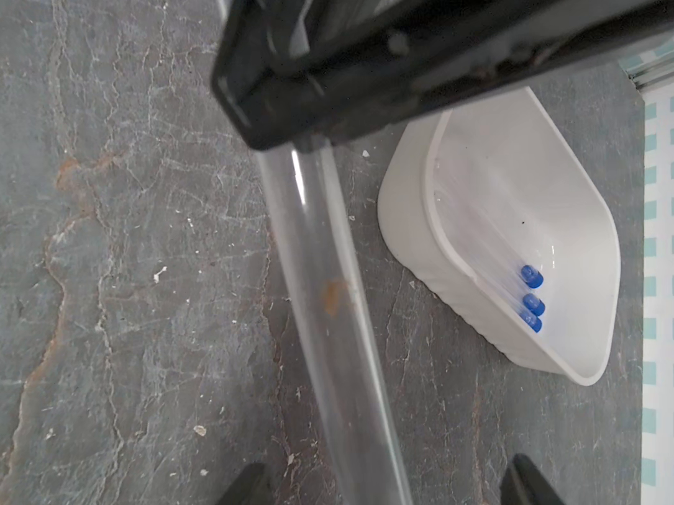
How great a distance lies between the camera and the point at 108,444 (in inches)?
7.75

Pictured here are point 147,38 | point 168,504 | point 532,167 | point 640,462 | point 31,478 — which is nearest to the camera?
point 31,478

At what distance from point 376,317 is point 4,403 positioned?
0.192 m

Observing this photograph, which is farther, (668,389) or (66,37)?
(668,389)

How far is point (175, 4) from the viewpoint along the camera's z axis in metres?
0.239

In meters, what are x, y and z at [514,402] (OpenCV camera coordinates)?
(0.161, 0.126, 0.359)

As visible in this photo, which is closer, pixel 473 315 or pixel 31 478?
pixel 31 478

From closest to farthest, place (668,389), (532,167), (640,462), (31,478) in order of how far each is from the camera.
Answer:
(31,478) < (532,167) < (640,462) < (668,389)

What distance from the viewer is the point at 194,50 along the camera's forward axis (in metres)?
0.242

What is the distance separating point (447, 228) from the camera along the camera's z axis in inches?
13.03

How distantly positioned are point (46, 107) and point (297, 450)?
0.664 ft

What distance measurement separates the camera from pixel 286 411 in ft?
0.797

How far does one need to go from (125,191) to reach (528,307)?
0.331 meters

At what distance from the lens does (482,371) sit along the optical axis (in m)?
0.341

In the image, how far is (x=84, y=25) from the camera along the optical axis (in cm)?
21.4

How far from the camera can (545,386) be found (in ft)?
1.278

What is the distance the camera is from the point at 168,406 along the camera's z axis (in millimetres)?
212

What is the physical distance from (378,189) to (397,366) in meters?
0.119

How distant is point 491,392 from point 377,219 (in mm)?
175

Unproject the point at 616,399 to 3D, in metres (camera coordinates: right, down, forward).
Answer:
(0.339, 0.165, 0.467)

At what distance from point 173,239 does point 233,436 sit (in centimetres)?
10.1

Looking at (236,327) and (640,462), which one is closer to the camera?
(236,327)

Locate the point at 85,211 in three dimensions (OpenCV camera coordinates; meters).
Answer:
(-0.113, -0.017, 0.204)
